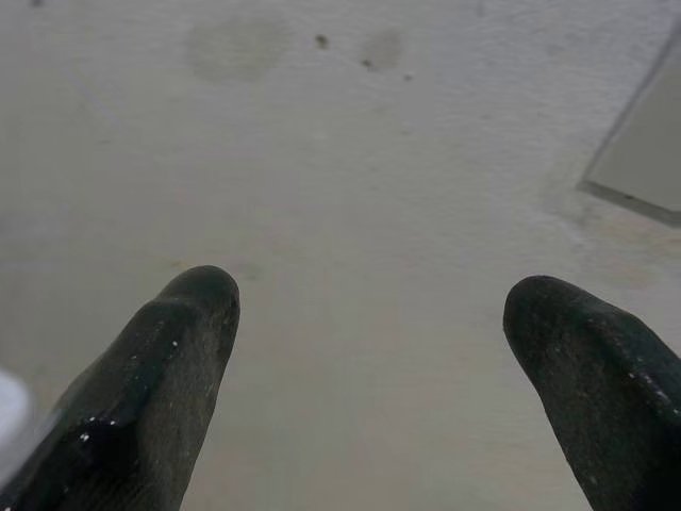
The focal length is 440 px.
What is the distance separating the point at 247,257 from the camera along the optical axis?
34.8cm

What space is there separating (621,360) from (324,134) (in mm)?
257

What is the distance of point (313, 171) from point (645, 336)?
10.18 inches

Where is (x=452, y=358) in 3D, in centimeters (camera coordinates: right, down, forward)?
(7.9, 7.7, 32.2)

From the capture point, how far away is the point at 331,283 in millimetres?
333

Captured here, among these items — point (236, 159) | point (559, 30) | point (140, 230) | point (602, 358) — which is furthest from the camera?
point (140, 230)

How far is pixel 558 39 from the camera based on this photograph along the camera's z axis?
239 mm

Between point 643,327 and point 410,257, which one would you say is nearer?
point 643,327

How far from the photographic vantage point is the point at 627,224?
0.848 ft

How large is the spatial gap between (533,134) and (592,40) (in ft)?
0.180

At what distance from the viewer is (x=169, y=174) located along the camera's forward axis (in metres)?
0.343

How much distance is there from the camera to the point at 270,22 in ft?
0.929

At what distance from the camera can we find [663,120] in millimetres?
235

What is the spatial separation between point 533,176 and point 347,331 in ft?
0.575

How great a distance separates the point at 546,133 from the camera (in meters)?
0.256

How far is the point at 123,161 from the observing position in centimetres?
35.2

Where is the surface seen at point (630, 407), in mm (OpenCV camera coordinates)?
(42, 22, 63)

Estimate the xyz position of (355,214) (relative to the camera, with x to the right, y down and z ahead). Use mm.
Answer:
(7, -28, 308)

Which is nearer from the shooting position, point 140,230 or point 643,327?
point 643,327

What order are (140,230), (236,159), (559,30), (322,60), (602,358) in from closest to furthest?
(602,358), (559,30), (322,60), (236,159), (140,230)

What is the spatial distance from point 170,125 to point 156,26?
68mm

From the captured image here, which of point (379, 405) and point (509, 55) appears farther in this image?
point (379, 405)

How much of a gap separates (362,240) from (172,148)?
16.4 cm
